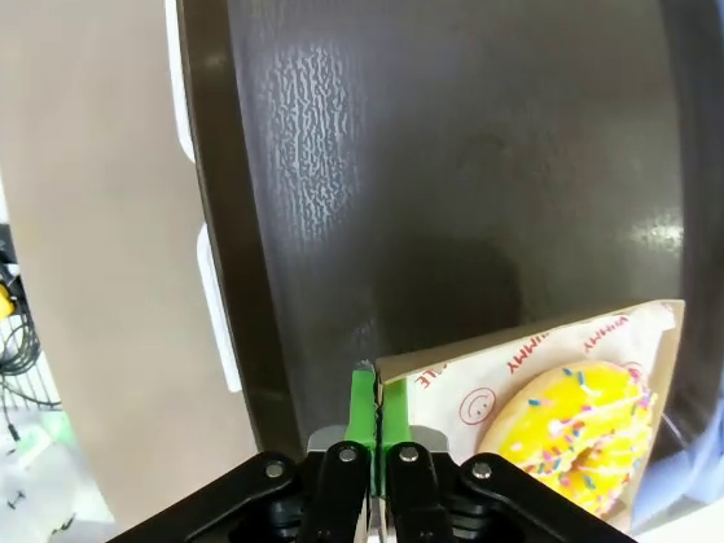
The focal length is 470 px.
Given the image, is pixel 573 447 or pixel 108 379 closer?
pixel 573 447

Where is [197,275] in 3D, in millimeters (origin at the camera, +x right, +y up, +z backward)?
(-161, -4, -440)

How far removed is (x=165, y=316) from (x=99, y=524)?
56.7 centimetres

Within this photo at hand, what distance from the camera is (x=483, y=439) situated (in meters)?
0.160

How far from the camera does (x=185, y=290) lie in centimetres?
44.3

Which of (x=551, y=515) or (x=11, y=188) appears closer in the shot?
(x=551, y=515)

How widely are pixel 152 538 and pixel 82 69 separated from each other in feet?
1.547

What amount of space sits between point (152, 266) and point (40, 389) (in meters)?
0.419

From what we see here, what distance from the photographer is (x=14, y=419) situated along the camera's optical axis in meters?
0.616

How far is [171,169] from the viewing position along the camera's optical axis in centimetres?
41.4

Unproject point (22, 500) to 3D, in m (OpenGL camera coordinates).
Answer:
(-0.500, -0.338, -0.502)

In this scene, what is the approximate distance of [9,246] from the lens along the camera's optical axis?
554 mm

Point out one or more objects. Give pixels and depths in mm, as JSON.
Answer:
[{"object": "brown cardboard carton", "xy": [523, 360], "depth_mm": 162}]

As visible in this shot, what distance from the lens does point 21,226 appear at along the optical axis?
0.421m

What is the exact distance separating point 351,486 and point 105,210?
1.421 ft

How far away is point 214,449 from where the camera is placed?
0.490m

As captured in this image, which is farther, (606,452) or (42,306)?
(42,306)

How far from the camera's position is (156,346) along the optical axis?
0.458 metres
